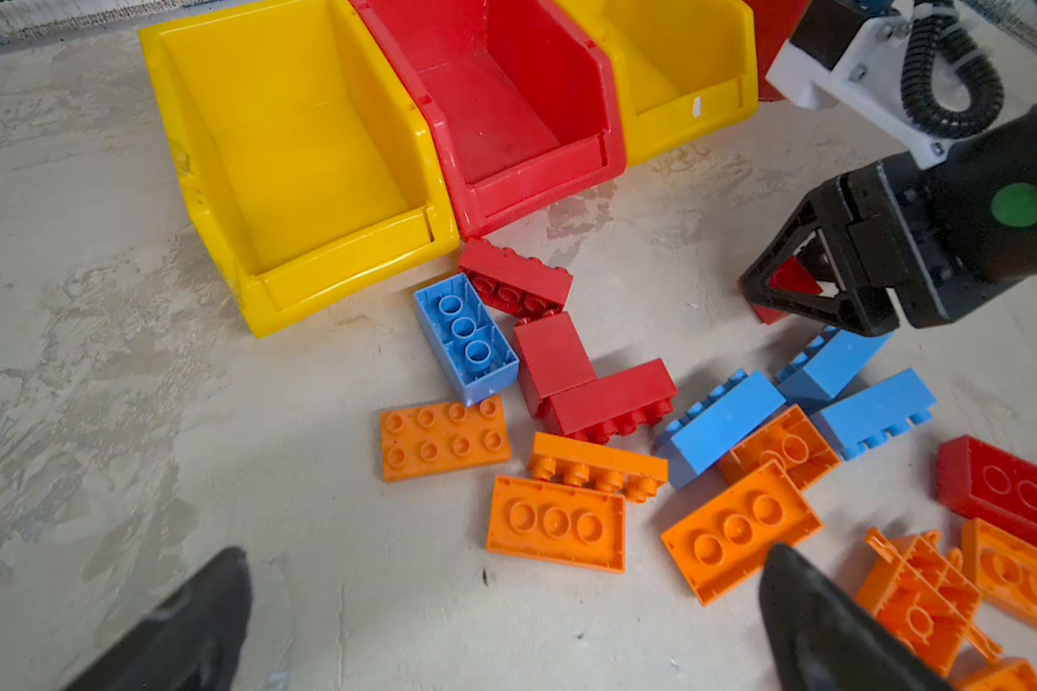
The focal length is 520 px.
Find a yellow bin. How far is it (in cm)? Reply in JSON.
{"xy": [294, 123], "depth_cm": 37.2}
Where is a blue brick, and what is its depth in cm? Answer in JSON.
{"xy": [473, 350], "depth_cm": 27.4}
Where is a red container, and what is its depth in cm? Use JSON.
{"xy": [504, 72], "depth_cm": 41.1}
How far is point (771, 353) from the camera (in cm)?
31.0
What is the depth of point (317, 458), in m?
0.263
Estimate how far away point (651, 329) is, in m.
0.314
